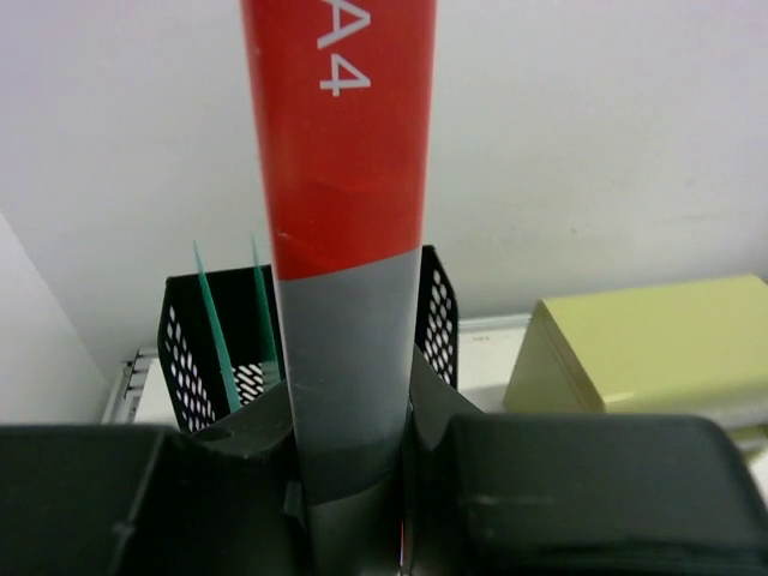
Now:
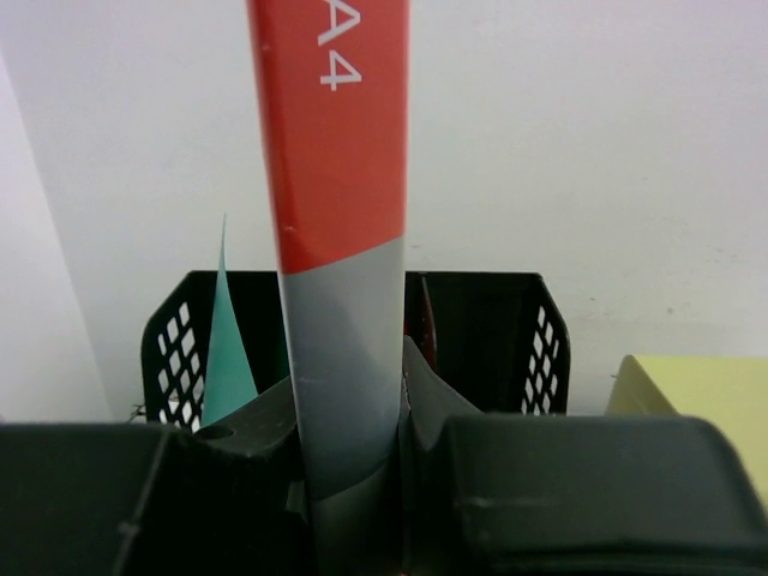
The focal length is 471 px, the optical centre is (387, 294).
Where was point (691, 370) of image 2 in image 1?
[581, 309]
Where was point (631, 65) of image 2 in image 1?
[539, 36]
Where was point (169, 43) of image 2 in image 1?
[95, 41]
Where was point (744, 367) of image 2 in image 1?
[616, 301]
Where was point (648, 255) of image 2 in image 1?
[555, 191]
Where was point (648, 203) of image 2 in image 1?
[554, 150]
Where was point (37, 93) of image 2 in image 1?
out of view
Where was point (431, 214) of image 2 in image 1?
hidden
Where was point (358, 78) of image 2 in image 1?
moved
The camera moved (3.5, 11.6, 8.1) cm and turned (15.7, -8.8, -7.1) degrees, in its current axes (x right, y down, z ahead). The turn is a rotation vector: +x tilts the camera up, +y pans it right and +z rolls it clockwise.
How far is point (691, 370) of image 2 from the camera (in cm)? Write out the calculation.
In image 1: (581, 309)
Lens distortion: small
Without the rotation = (581, 309) rotated by (-15.7, 8.8, 7.1) degrees = (674, 483)
Parallax in y = 483 - 370 = 113 px
Pixels from centre = 483 - 294 = 189 px
Depth = (focal length · move down - pixels from centre · move ahead) / parallax = (471 · 11.6 - 189 · 8.1) / 113 = (5463.6 - 1530.9) / 113 = 3932.7 / 113 = 34.8 cm
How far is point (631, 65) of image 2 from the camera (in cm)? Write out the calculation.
In image 1: (539, 36)
Lens distortion: small
Without the rotation = (539, 36) rotated by (-15.7, 8.8, 7.1) degrees = (626, 198)
Parallax in y = 198 - 65 = 133 px
Pixels from centre = 198 - 294 = -96 px
Depth = (focal length · move down - pixels from centre · move ahead) / parallax = (471 · 11.6 - (-96) · 8.1) / 133 = (5463.6 - (-777.6)) / 133 = 6241.2 / 133 = 46.9 cm
